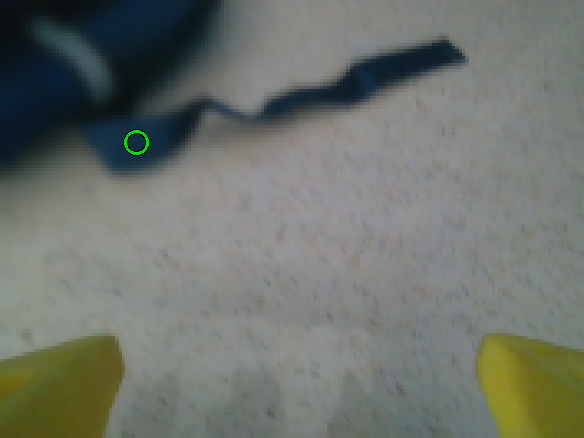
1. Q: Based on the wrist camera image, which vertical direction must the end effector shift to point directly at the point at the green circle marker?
Up
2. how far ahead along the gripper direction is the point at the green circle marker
97 millimetres
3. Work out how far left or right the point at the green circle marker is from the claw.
Left 75 millimetres
